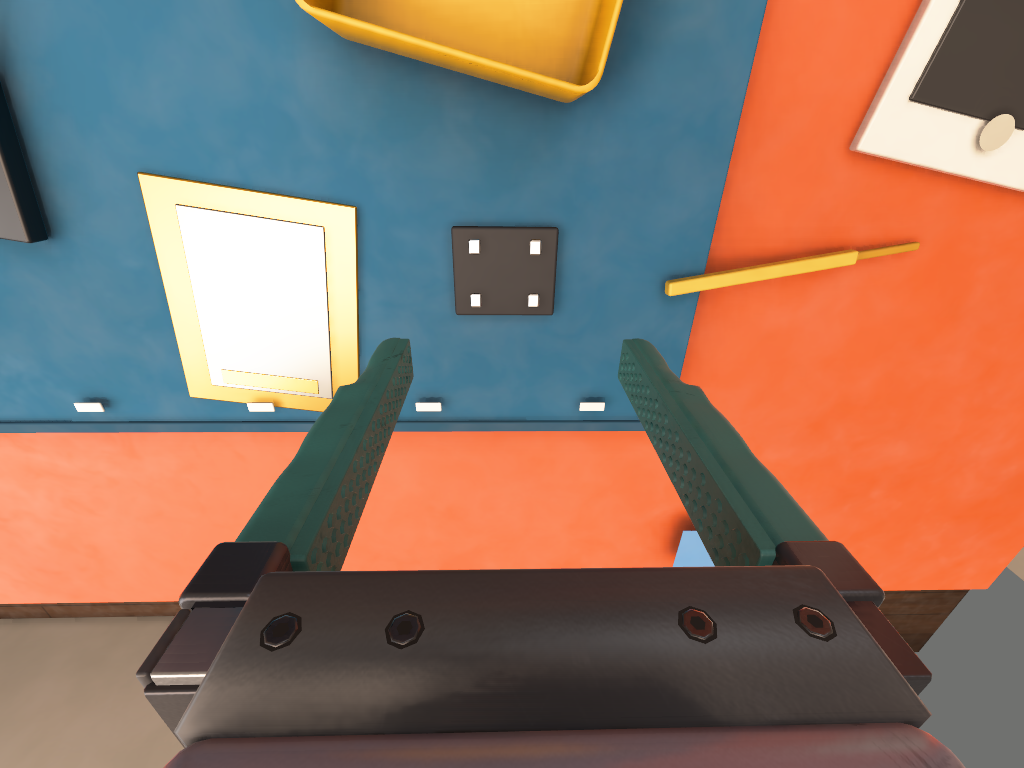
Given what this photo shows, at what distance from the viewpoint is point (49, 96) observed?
9.51 inches

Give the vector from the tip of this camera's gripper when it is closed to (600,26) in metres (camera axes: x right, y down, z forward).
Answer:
(0.042, -0.166, 0.044)

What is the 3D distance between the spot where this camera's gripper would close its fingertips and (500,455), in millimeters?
240

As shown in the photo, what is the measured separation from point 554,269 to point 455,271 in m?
0.067

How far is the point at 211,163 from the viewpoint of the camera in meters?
0.260

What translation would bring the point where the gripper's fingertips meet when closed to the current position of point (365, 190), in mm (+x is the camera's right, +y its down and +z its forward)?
(-94, -111, 101)

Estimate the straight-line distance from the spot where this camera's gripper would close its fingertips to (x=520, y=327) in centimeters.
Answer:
15.2

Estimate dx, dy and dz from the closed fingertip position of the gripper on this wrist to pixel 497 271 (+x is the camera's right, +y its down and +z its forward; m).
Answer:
(-0.012, -0.066, 0.122)

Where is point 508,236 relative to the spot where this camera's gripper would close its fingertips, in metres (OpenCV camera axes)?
(-0.004, -0.086, 0.111)

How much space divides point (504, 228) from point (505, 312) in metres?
0.057

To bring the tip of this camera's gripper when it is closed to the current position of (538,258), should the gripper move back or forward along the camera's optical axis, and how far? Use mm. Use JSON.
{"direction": "forward", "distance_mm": 119}

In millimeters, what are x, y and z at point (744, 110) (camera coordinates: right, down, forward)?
(146, -172, 269)

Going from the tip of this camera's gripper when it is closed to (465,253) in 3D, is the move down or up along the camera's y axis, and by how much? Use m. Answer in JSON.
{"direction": "up", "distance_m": 0.076}

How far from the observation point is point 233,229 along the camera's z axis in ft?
0.897

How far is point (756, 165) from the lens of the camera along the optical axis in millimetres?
285

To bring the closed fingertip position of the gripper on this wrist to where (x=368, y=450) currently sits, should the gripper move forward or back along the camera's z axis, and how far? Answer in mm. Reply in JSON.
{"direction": "back", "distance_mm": 56}

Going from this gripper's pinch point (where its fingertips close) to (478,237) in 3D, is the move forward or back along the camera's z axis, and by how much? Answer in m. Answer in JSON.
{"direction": "forward", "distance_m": 0.111}

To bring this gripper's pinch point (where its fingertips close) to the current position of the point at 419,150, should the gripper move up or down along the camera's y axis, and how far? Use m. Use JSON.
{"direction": "up", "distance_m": 0.131}

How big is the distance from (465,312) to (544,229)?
7.7 centimetres

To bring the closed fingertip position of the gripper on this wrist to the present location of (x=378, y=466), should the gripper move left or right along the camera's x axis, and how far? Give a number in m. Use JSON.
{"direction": "left", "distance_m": 0.039}
